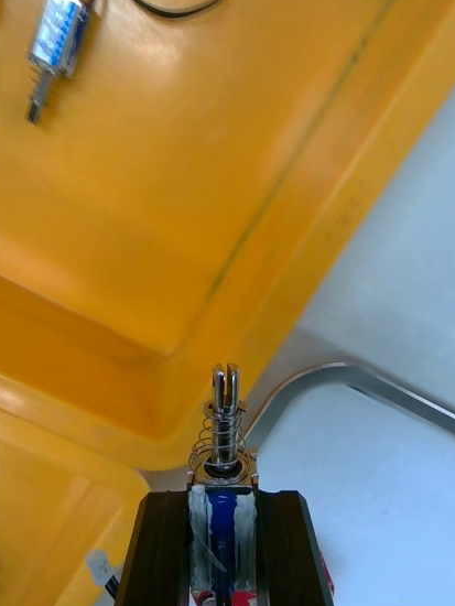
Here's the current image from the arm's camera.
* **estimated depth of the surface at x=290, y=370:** 0.246m.
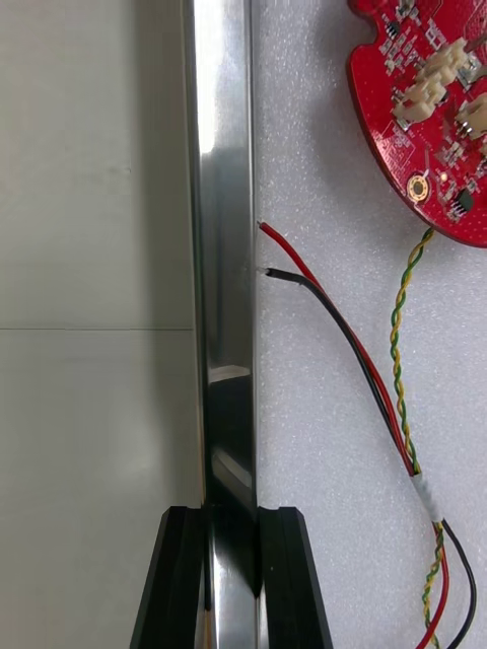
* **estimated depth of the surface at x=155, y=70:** 0.105m.
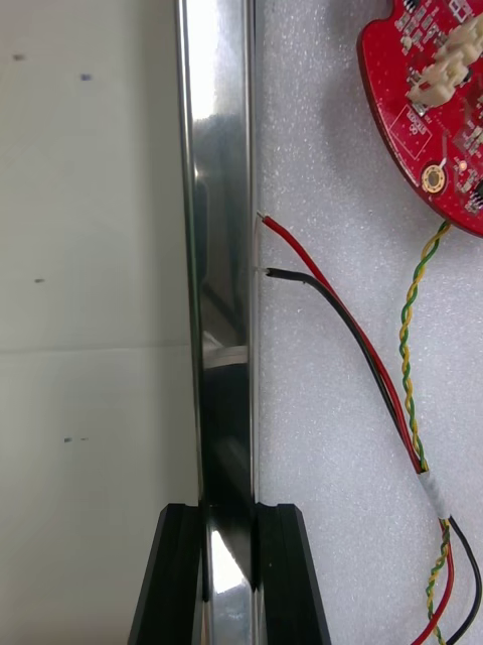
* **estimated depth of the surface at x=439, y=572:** 0.187m.
